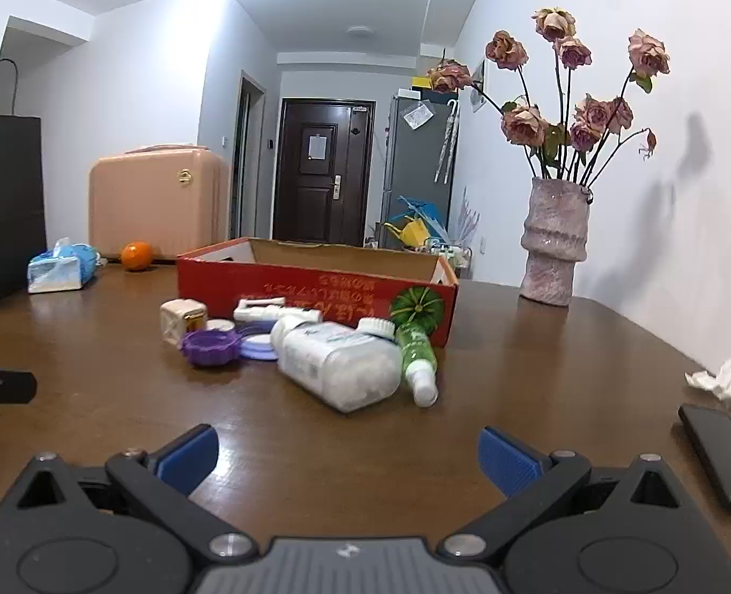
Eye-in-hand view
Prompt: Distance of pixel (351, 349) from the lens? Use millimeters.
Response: 284

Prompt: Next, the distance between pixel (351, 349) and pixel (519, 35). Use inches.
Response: 73.4

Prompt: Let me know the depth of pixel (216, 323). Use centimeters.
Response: 41.0

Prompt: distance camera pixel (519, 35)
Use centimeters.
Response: 145.0

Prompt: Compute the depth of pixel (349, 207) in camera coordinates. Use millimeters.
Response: 4940

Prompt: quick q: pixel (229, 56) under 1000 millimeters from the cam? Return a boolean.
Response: false

